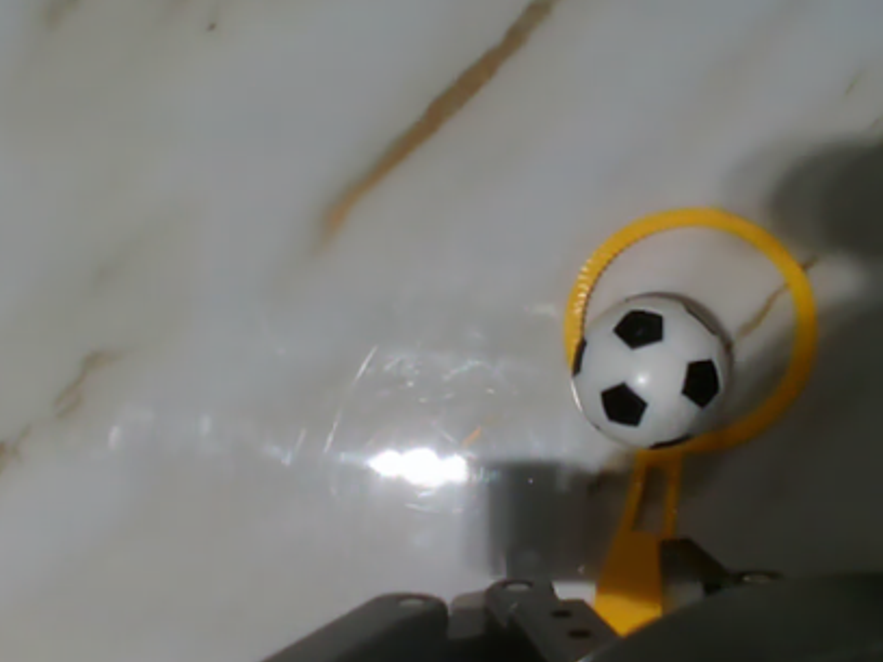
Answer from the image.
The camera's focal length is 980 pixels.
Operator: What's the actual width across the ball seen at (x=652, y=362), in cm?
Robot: 3.4 cm
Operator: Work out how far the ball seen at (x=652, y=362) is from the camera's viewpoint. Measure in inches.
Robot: 8.4 in
